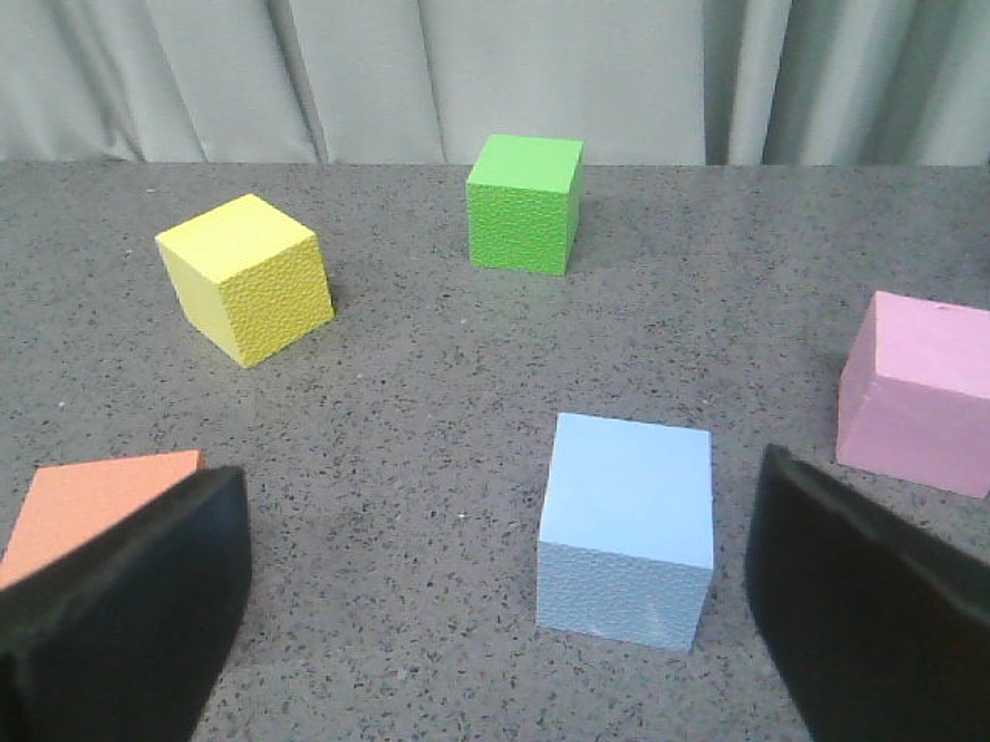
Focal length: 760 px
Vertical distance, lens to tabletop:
29 centimetres
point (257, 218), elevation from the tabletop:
6 centimetres
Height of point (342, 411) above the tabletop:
0 centimetres
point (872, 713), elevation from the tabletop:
21 centimetres
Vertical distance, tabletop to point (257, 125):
3 centimetres
